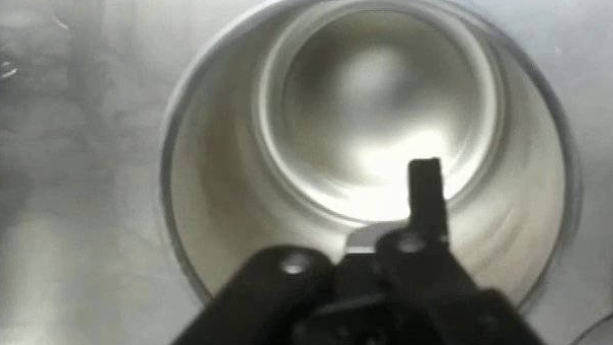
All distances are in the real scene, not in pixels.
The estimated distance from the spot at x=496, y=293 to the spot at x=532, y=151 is 5.0 in.
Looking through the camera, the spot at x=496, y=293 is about 4.0 in away.
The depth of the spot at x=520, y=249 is 8.8 in.
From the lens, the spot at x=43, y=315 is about 11.2 in away.
